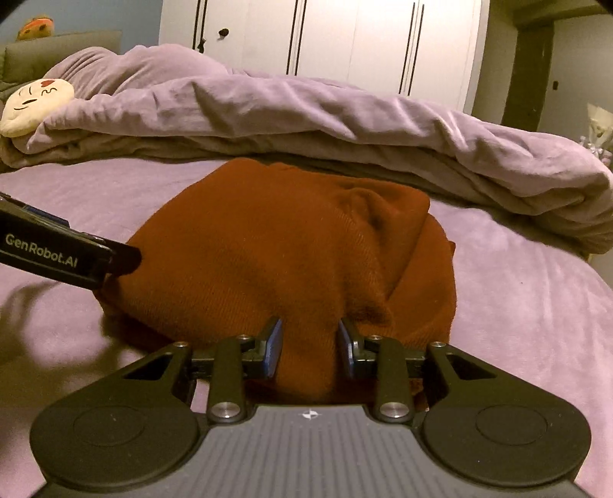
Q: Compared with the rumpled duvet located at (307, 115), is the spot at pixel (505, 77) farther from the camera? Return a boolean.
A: True
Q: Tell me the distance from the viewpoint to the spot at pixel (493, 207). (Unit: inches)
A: 15.5 in.
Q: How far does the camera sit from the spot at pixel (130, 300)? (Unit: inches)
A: 5.4 in.
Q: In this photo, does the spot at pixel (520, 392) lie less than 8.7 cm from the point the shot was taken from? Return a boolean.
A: True
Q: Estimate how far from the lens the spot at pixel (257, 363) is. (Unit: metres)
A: 0.090 m.
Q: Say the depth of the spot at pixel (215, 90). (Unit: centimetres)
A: 42.9 cm.
